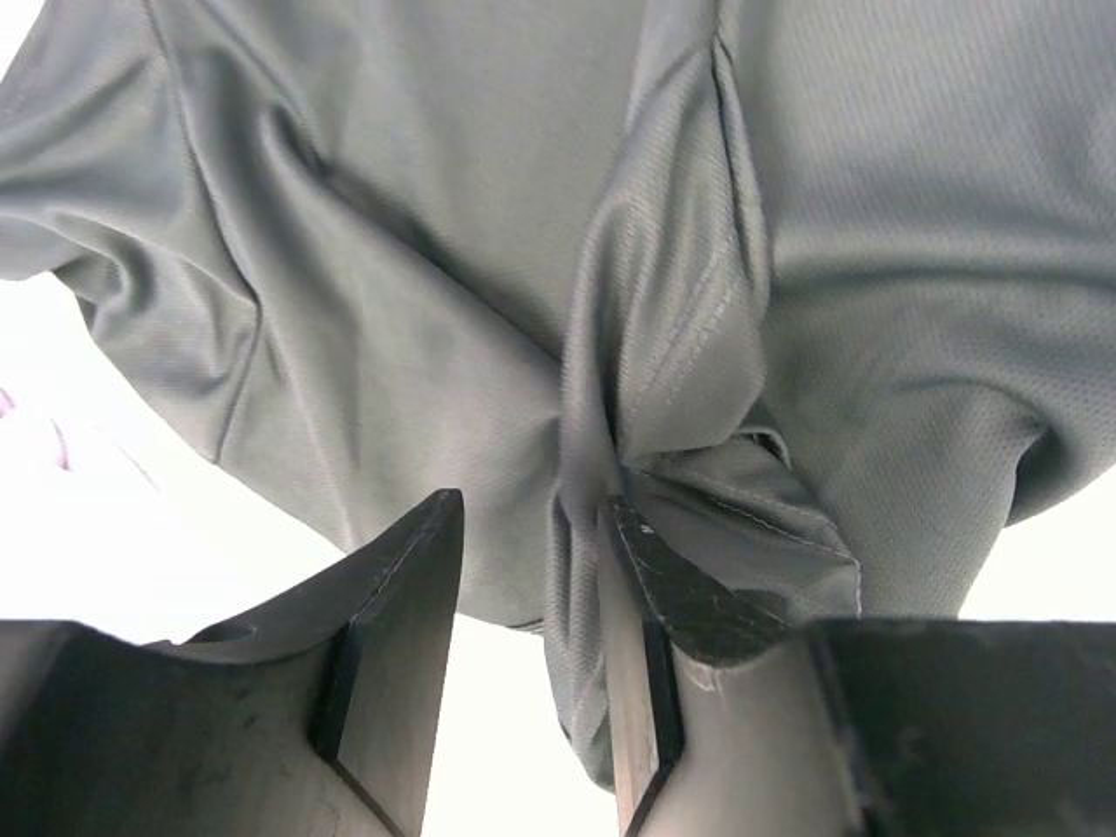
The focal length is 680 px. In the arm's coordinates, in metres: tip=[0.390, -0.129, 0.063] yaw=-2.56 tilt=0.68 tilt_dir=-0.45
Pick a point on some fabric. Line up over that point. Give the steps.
Fabric: at (757, 269)
Spot straight below the gripper: (551, 483)
Offset right in the picture: about 0.042 m
Offset up in the picture: about 0.050 m
Picture right, in the arm's axes = (cos(yaw), sin(yaw)) = (cos(-2.56), sin(-2.56)) = (-0.836, -0.549)
Picture up, in the arm's axes = (-sin(yaw), cos(yaw)) = (0.549, -0.836)
Move = offset right * picture right + offset up * picture up = 0.042 * (-0.836, -0.549) + 0.050 * (0.549, -0.836) = (-0.008, -0.065) m
Target = tip + move = (0.390, -0.129) + (-0.008, -0.065) = (0.382, -0.194) m
Distance to move = sqrt((-0.008)^2 + (-0.065)^2) = 0.065 m
Lined up before moving (within 0.02 m)? 0.065 >= 0.02, so no
